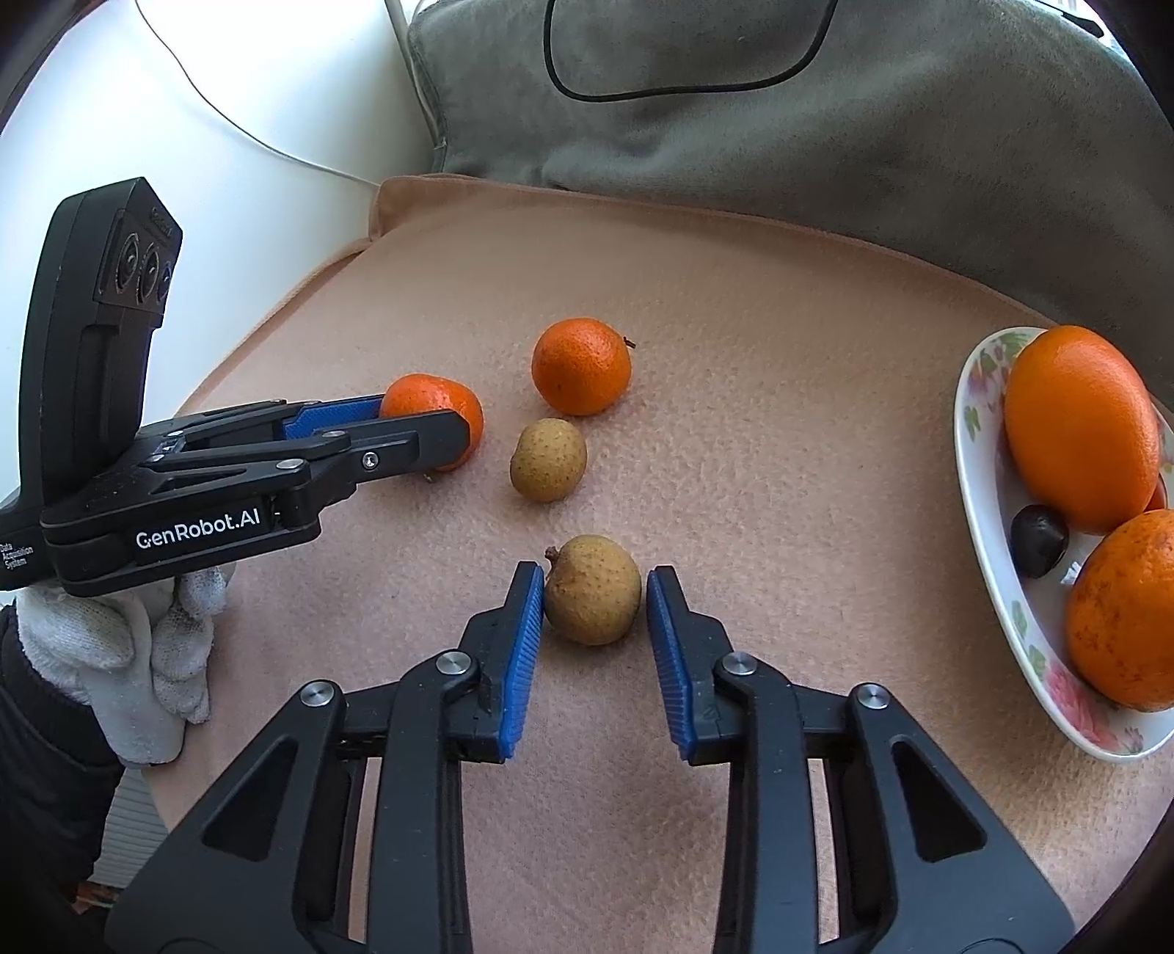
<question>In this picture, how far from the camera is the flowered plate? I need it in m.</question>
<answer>0.102 m</answer>
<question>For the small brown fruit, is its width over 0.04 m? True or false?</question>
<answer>false</answer>
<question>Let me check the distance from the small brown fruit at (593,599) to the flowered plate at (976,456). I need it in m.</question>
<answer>0.125 m</answer>
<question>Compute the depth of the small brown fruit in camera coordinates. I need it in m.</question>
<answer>0.109 m</answer>
